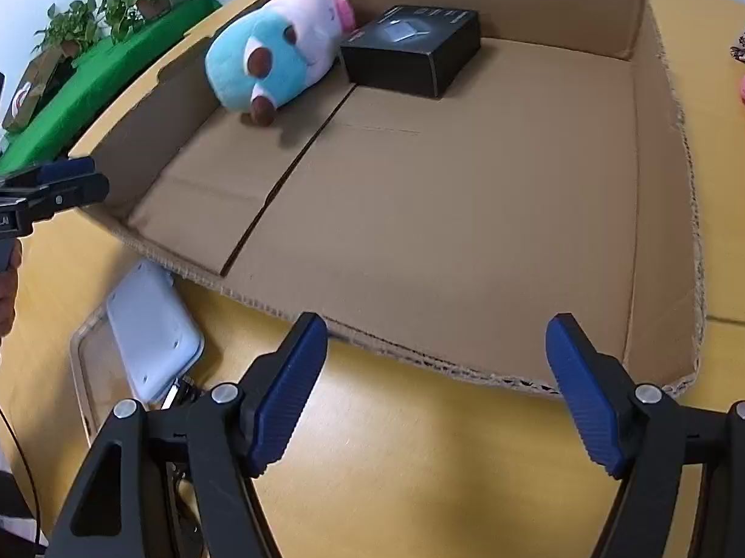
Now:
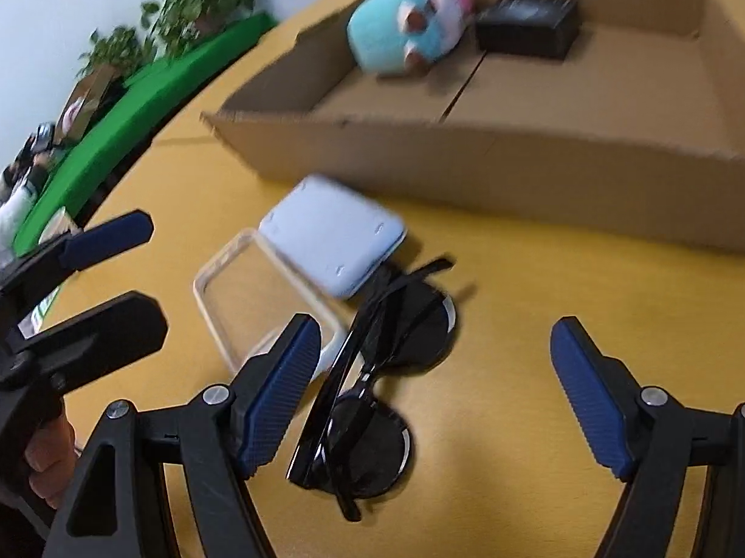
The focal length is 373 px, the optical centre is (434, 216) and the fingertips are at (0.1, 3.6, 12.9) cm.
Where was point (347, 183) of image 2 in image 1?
[174, 271]
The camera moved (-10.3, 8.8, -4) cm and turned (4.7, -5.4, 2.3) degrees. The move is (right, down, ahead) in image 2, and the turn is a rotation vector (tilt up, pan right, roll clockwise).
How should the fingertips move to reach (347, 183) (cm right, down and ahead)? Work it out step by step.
In image 1: (174, 271)
Lens distortion: too large to triangulate
Estimated depth: about 27.9 cm
Right of the camera: about -6.7 cm
Down from the camera: about -2.6 cm
Offset = (right, down, depth) - fingertips = (-6.7, -2.6, 27.9) - (0.1, 3.6, 12.9) = (-6.8, -6.2, 15.0) cm
Between the fingers? no
